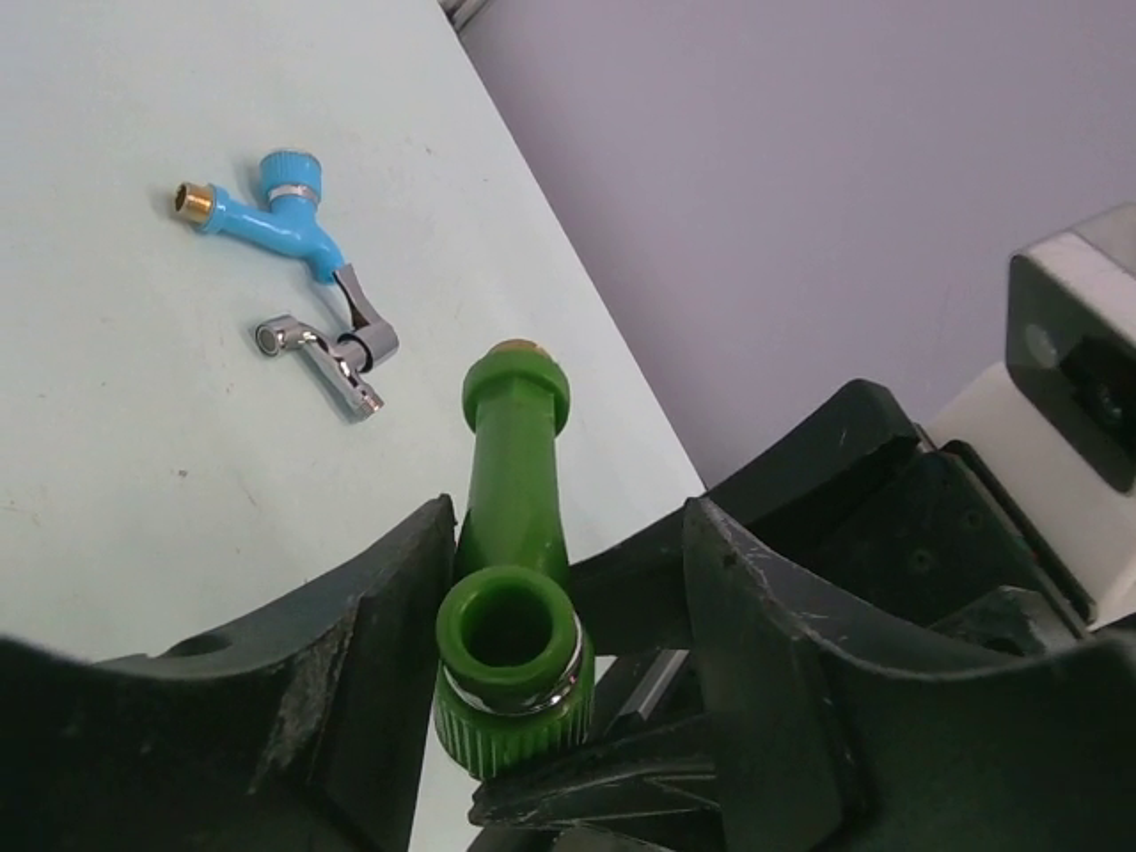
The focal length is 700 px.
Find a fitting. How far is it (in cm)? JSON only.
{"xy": [515, 646], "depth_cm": 12.0}
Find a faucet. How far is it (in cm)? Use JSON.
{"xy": [286, 229], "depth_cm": 43.7}
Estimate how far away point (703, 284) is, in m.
0.802
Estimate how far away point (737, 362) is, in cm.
80.8
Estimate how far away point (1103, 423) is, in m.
0.135
